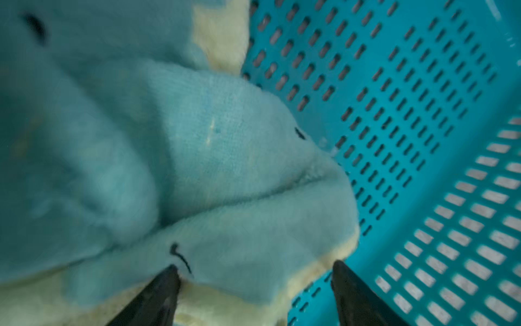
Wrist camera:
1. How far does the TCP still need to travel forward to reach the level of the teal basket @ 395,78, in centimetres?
7.2 centimetres
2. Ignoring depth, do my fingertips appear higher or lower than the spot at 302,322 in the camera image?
higher
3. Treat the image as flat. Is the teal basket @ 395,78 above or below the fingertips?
above
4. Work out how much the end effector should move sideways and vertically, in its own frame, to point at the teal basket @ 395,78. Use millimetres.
96 millimetres right / 83 millimetres up
